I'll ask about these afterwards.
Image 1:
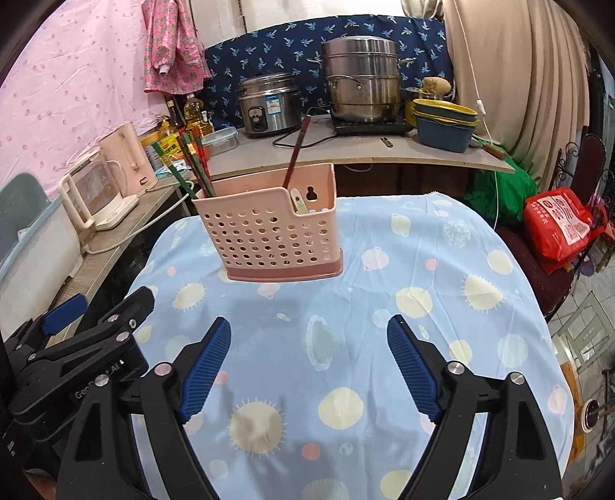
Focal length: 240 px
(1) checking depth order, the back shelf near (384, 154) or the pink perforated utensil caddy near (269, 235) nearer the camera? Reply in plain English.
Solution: The pink perforated utensil caddy is nearer the lens.
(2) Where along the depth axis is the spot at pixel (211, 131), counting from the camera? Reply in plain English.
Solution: Roughly 918 millimeters.
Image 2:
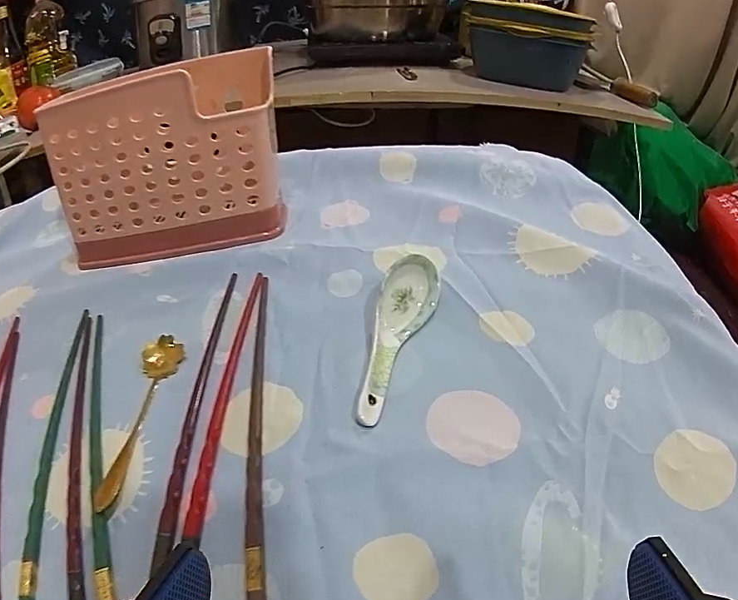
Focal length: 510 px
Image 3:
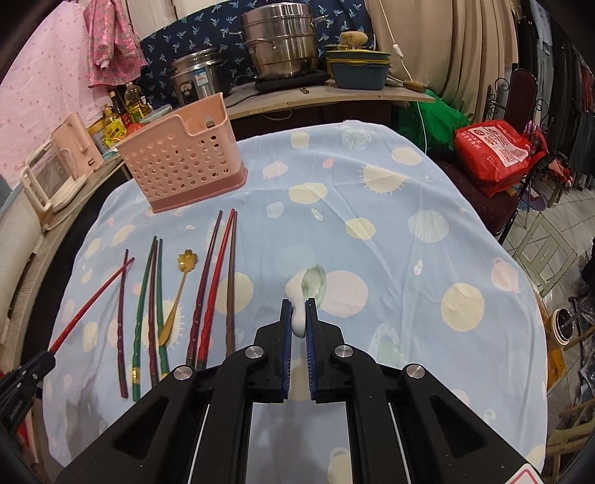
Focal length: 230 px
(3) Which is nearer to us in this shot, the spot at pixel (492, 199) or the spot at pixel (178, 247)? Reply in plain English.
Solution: the spot at pixel (178, 247)
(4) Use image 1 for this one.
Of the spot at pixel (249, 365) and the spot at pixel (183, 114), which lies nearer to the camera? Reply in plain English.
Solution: That would be the spot at pixel (249, 365).
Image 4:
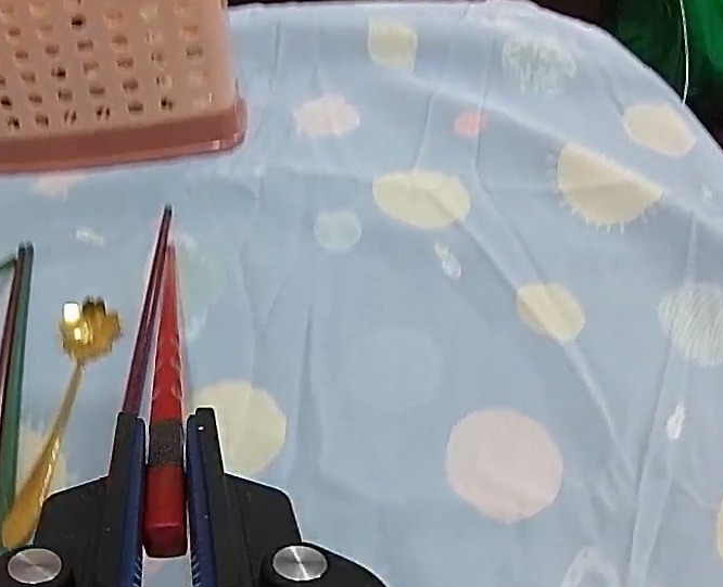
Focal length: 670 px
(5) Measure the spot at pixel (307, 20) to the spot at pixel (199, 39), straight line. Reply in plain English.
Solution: I get 139 millimeters.
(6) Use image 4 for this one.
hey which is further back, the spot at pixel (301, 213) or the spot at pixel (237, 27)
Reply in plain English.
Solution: It's the spot at pixel (237, 27).
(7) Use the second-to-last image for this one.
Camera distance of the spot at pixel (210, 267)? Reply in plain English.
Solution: Estimated at 249 millimeters.
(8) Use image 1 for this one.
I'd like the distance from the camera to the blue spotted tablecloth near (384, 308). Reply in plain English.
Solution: Estimated at 287 millimeters.
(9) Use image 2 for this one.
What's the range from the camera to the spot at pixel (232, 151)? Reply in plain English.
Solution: 362 millimeters or so.
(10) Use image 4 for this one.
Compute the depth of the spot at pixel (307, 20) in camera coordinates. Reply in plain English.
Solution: I'd say 446 millimeters.
